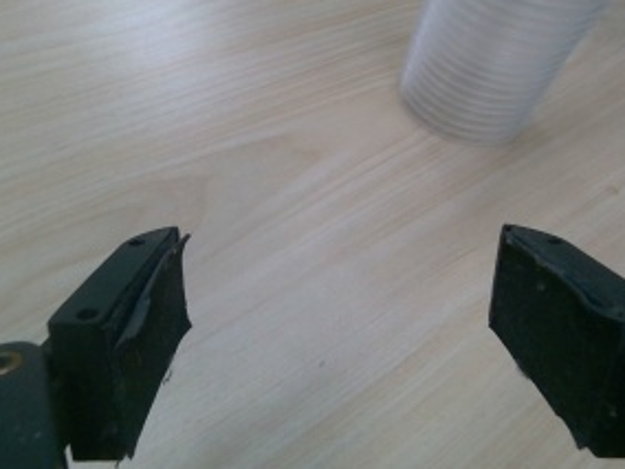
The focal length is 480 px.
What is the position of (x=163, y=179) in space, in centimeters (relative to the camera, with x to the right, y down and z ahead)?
(-6.4, -2.4, 20.2)

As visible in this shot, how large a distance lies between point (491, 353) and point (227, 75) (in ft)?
0.587

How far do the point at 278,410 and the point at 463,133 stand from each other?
0.157m

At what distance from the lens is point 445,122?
0.769 feet

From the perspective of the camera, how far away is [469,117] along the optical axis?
8.98 inches

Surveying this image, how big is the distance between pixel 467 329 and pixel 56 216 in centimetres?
16.7

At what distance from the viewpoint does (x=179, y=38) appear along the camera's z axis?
0.254 meters

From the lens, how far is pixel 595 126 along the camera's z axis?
26.6cm

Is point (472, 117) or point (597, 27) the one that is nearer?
point (472, 117)

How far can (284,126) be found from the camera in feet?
0.756

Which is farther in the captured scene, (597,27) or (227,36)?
(597,27)

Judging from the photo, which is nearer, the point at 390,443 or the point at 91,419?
the point at 91,419

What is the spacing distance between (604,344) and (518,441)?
0.375 feet

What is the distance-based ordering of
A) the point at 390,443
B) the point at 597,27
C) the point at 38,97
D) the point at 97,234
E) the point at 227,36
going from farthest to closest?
the point at 597,27 → the point at 227,36 → the point at 38,97 → the point at 97,234 → the point at 390,443

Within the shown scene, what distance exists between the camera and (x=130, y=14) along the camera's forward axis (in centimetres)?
25.9

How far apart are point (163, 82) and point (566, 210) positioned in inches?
8.04

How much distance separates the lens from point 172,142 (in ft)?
0.703

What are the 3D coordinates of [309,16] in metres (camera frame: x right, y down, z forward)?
(-0.002, -0.130, 0.283)

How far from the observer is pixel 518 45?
196mm

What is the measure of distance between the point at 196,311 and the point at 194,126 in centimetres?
9.3

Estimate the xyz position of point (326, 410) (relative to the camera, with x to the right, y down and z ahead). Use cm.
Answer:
(0.5, 5.9, 16.2)

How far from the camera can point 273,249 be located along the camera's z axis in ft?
0.631

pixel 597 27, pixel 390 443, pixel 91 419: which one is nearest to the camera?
pixel 91 419
